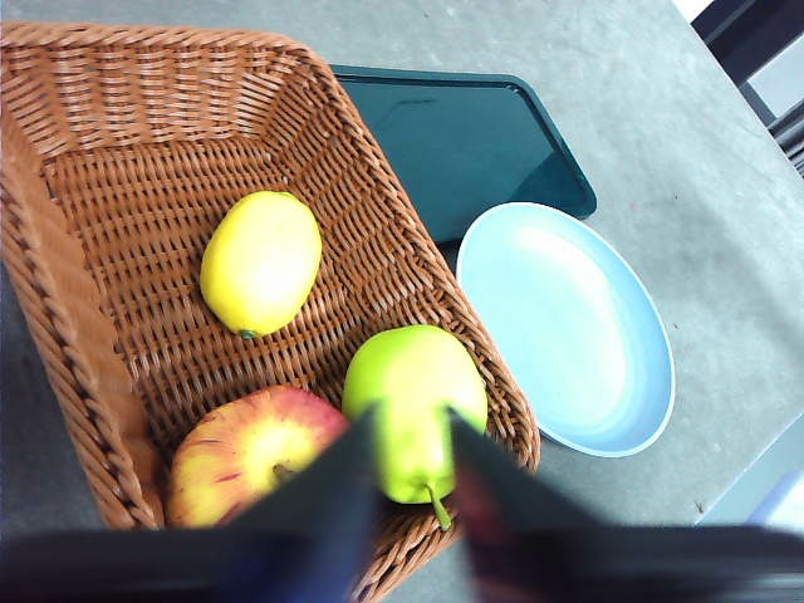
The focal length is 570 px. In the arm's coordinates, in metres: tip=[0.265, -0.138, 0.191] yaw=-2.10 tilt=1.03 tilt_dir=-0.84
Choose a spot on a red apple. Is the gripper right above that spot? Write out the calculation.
Red apple: pixel (245, 454)
Where the gripper would land: (235, 569)
Gap right in the image ≈ -0.017 m
Gap up in the image ≈ 0.027 m
Image right, in the arm's axes = (cos(yaw), sin(yaw)) = (cos(-2.10), sin(-2.10)) = (-0.505, -0.863)
Image up, in the arm's axes = (-sin(yaw), cos(yaw)) = (0.863, -0.505)
Move = gap right × image right + gap up × image up = -0.017 × (-0.505, -0.863) + 0.027 × (0.863, -0.505) = (0.032, 0.001) m
Target = tip + move = (0.265, -0.138) + (0.032, 0.001) = (0.297, -0.137) m
Length of the move = √(0.032² + 0.001²) = 0.032 m
Lined up (within 0.02 m)? 0.032 ≥ 0.02, so no
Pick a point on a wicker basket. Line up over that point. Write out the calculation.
Wicker basket: pixel (77, 378)
Where the gripper would land: (235, 569)
Gap right in the image ≈ -0.079 m
Gap up in the image ≈ 0.049 m
Image right, in the arm's axes = (cos(yaw), sin(yaw)) = (cos(-2.10), sin(-2.10)) = (-0.505, -0.863)
Image up, in the arm's axes = (-sin(yaw), cos(yaw)) = (0.863, -0.505)
Move = gap right × image right + gap up × image up = -0.079 × (-0.505, -0.863) + 0.049 × (0.863, -0.505) = (0.082, 0.043) m
Target = tip + move = (0.265, -0.138) + (0.082, 0.043) = (0.347, -0.095) m
Length of the move = √(0.082² + 0.043²) = 0.093 m
Lined up already (within 0.02 m)? 0.093 ≥ 0.02, so no
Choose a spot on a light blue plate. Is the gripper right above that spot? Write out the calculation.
Light blue plate: pixel (565, 327)
Where the gripper would land: (235, 569)
Gap right in the image ≈ 0.220 m
Gap up in the image ≈ 0.185 m
Image right, in the arm's axes = (cos(yaw), sin(yaw)) = (cos(-2.10), sin(-2.10)) = (-0.505, -0.863)
Image up, in the arm's axes = (-sin(yaw), cos(yaw)) = (0.863, -0.505)
Move = gap right × image right + gap up × image up = 0.220 × (-0.505, -0.863) + 0.185 × (0.863, -0.505) = (0.049, -0.283) m
Target = tip + move = (0.265, -0.138) + (0.049, -0.283) = (0.314, -0.421) m
Length of the move = √(0.049² + (-0.283)²) = 0.287 m
Lined up (within 0.02 m)? 0.287 ≥ 0.02, so no
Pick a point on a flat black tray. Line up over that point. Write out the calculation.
Flat black tray: pixel (466, 138)
Where the gripper would land: (235, 569)
Gap right in the image ≈ 0.132 m
Gap up in the image ≈ 0.341 m
Image right, in the arm's axes = (cos(yaw), sin(yaw)) = (cos(-2.10), sin(-2.10)) = (-0.505, -0.863)
Image up, in the arm's axes = (-sin(yaw), cos(yaw)) = (0.863, -0.505)
Move = gap right × image right + gap up × image up = 0.132 × (-0.505, -0.863) + 0.341 × (0.863, -0.505) = (0.228, -0.286) m
Target = tip + move = (0.265, -0.138) + (0.228, -0.286) = (0.493, -0.424) m
Length of the move = √(0.228² + (-0.286)²) = 0.366 m
Lined up already (within 0.02 m)? 0.366 ≥ 0.02, so no
